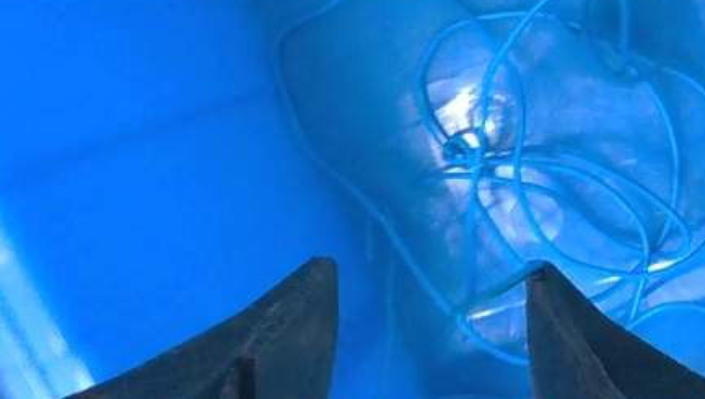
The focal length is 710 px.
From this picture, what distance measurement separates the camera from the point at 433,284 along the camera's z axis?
0.236 m

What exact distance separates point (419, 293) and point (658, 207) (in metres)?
0.084

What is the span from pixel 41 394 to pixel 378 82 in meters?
0.124

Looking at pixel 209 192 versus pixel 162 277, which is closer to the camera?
pixel 162 277

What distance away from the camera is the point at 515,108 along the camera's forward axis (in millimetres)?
206

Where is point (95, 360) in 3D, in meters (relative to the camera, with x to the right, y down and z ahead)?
(-0.051, 0.032, 0.151)

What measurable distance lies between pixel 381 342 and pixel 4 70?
0.136 m

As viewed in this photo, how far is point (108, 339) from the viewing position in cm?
15.6

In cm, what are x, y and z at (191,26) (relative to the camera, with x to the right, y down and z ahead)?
(-4.5, -4.9, 20.9)

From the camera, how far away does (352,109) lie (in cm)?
22.8

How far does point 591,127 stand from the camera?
199mm

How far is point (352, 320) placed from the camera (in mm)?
227

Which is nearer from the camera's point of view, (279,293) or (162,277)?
(279,293)

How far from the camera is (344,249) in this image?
0.771 ft

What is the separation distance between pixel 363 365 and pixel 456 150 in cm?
7.3

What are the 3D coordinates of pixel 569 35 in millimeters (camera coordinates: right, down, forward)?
(61, -47, 193)

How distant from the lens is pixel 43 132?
6.24 inches

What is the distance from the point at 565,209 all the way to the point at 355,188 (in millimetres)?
68

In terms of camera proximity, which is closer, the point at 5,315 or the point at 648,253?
the point at 5,315

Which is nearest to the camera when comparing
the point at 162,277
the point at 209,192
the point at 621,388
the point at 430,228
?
the point at 621,388

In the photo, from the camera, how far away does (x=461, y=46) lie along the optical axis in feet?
0.680

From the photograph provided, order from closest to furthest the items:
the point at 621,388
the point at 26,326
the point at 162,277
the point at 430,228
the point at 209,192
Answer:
the point at 621,388 → the point at 26,326 → the point at 162,277 → the point at 209,192 → the point at 430,228

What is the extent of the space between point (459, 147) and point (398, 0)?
0.158 ft
